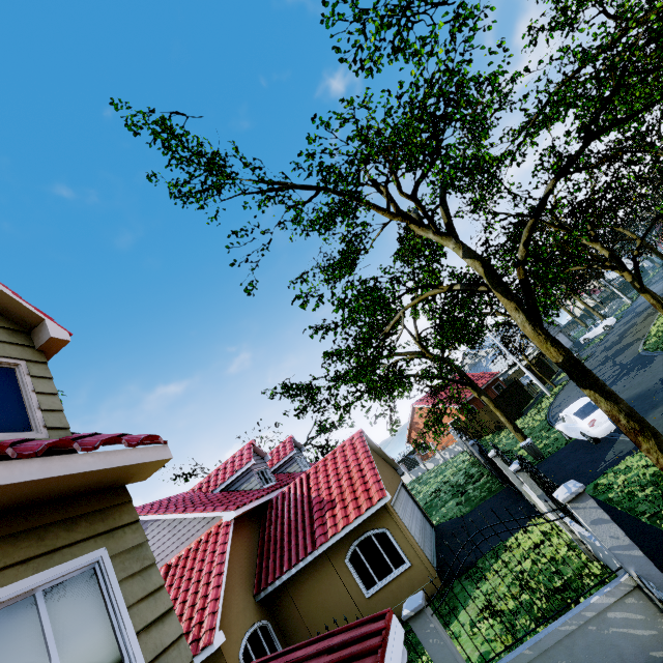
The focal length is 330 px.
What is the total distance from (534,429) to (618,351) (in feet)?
36.1

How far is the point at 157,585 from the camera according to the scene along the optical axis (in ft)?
11.7

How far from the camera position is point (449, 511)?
18.1m

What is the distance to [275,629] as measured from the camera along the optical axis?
12.1 m

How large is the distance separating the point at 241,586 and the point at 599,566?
36.8 ft

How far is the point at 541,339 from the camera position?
9008mm

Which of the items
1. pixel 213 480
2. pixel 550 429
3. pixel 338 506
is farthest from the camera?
pixel 550 429

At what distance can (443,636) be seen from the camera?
5.50 meters

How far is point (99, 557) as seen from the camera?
3.29 metres

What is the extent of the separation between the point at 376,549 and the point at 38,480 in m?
12.1

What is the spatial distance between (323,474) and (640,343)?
2509 cm

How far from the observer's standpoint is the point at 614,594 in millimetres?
5051

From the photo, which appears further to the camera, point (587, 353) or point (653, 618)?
point (587, 353)

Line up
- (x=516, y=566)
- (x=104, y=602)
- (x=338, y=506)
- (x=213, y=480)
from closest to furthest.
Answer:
1. (x=104, y=602)
2. (x=516, y=566)
3. (x=338, y=506)
4. (x=213, y=480)

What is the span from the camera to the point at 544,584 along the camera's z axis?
804 cm

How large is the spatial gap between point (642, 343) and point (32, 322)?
105 ft

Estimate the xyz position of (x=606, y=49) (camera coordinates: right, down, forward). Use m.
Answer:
(7.18, -7.36, 8.65)

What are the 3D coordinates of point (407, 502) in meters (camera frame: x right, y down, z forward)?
(3.61, 8.12, 15.70)

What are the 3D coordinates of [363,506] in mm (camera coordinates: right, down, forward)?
(1162, 6422, 12195)

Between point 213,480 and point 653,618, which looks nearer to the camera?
point 653,618

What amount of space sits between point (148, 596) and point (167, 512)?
13.3 meters

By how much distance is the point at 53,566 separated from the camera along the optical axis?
293cm

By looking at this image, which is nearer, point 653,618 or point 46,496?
point 46,496
